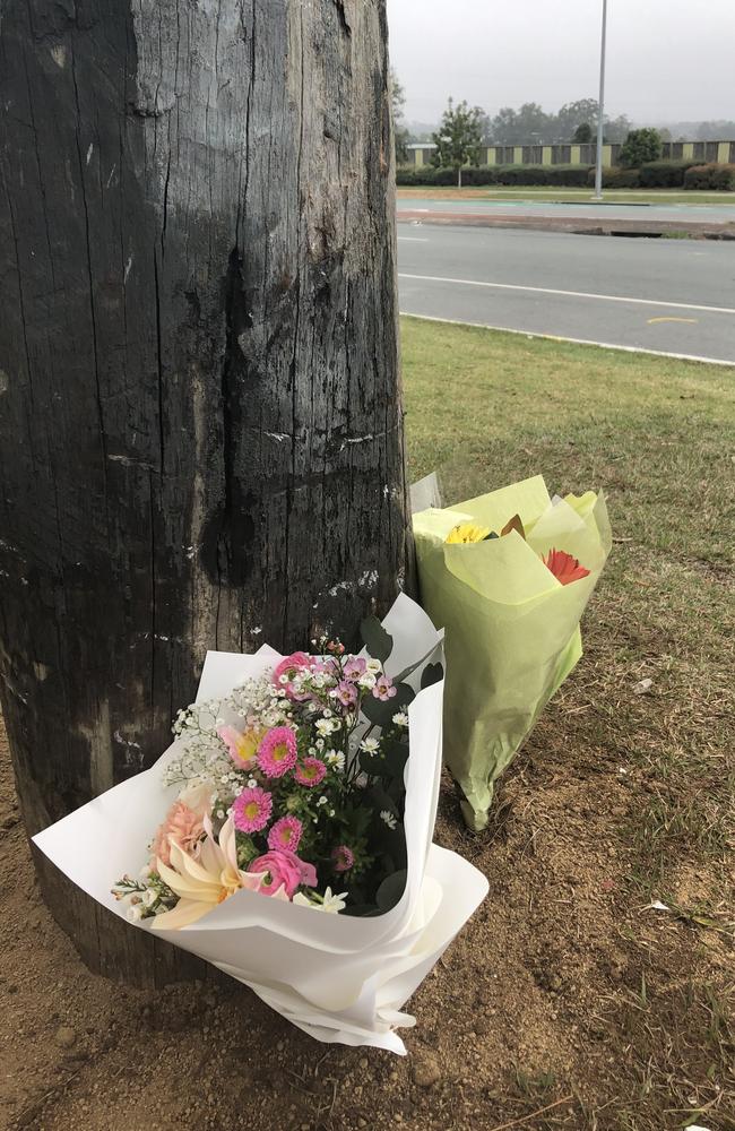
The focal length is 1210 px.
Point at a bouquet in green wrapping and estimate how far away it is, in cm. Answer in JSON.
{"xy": [506, 618], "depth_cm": 113.2}
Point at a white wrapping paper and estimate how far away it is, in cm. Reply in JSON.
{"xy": [287, 934], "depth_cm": 92.5}
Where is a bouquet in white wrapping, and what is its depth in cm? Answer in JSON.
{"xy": [295, 830], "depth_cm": 99.8}
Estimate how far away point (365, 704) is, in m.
1.063
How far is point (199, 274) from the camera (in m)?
0.951
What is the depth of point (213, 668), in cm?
105.4
